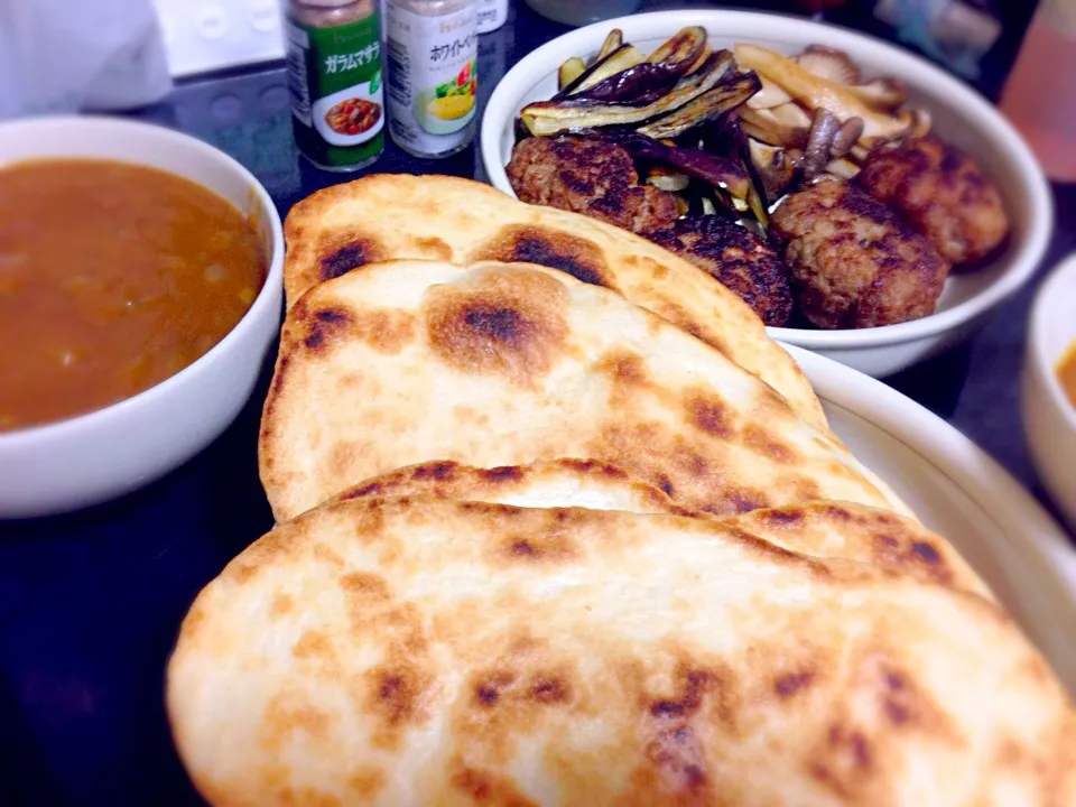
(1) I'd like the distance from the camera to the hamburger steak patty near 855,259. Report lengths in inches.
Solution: 17.0
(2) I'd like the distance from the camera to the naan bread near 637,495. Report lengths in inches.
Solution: 13.3
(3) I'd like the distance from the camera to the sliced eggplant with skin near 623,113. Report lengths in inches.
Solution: 19.3
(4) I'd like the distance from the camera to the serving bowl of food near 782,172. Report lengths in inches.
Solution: 19.1
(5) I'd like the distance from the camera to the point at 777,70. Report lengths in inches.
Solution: 20.0
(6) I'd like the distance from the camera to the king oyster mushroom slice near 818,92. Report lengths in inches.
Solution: 19.6
